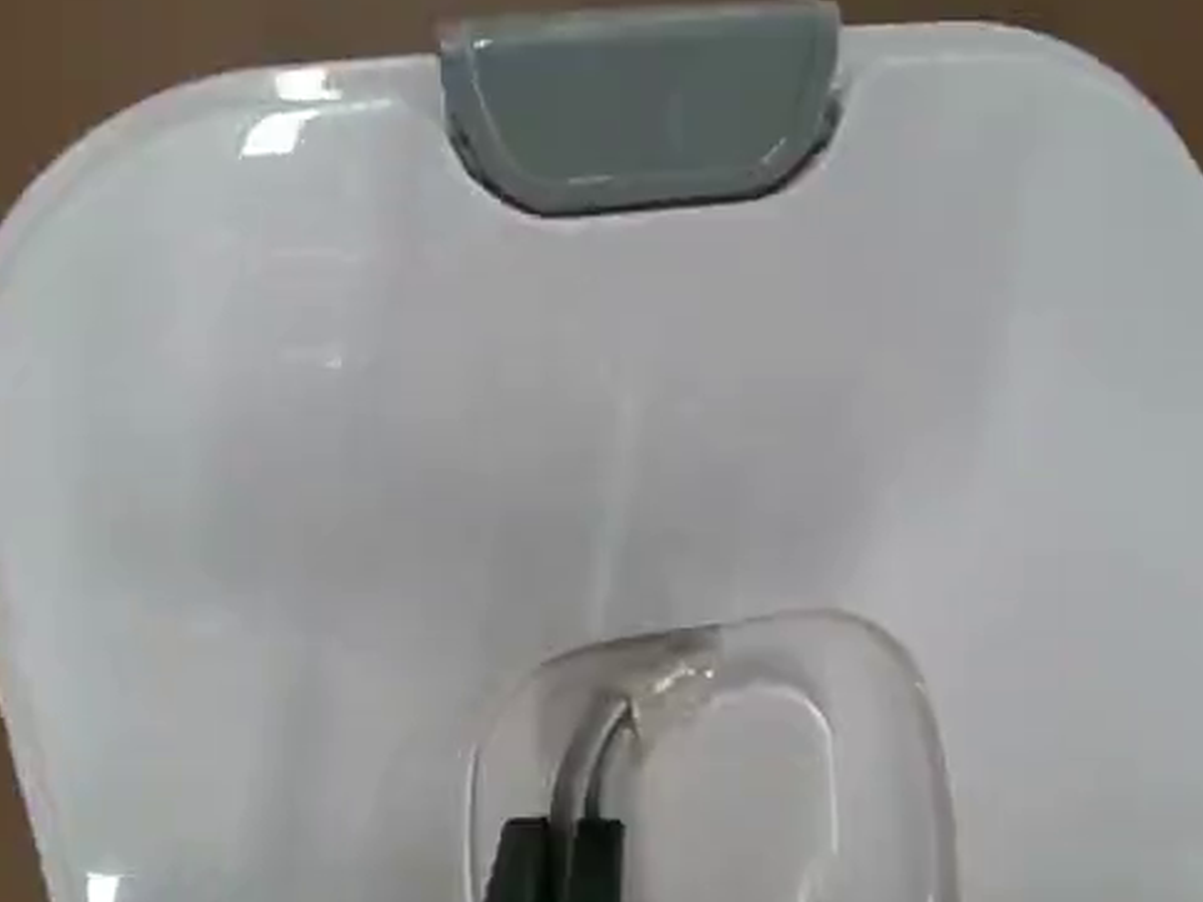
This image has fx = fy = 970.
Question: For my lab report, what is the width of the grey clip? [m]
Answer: 0.030 m.

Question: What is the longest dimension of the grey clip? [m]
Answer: 0.062 m.

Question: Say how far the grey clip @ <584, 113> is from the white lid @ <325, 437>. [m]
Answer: 0.068 m.

